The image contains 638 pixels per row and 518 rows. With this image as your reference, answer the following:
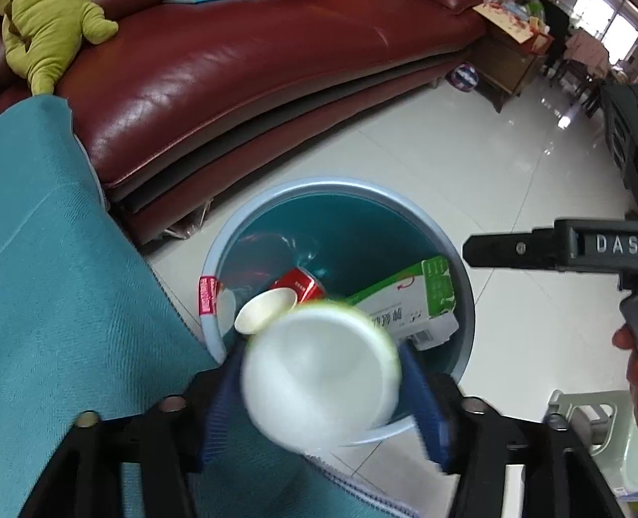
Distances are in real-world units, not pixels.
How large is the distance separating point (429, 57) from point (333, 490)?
1211mm

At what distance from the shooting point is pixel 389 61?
26.27 inches

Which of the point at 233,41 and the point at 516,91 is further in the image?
the point at 516,91

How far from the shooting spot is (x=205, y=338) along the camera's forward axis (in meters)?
0.20

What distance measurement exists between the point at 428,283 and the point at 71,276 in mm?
268

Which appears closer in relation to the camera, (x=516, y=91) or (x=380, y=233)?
(x=380, y=233)

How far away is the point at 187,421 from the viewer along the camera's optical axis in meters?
0.06

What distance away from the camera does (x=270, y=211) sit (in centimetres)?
27.0

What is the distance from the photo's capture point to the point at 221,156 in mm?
544

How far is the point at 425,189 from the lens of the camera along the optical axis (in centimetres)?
91.8

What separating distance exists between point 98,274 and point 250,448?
12.6 cm

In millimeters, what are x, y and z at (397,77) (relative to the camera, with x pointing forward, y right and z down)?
(829, 248, -584)

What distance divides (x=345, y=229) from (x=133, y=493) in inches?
11.89

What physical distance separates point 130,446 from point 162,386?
0.259 ft

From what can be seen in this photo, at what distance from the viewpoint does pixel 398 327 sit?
247 mm

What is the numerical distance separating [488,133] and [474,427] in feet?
5.03

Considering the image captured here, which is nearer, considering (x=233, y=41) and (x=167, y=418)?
(x=167, y=418)

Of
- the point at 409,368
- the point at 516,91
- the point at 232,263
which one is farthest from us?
the point at 516,91

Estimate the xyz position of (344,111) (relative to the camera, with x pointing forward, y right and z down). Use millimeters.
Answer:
(760, 69, -402)

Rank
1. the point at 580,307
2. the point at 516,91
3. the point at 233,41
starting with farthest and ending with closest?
the point at 516,91, the point at 580,307, the point at 233,41

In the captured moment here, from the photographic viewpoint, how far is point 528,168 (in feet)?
3.80

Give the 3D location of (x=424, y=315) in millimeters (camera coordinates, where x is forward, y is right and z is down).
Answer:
(236, 86, 45)

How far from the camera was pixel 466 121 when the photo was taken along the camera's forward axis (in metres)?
1.21
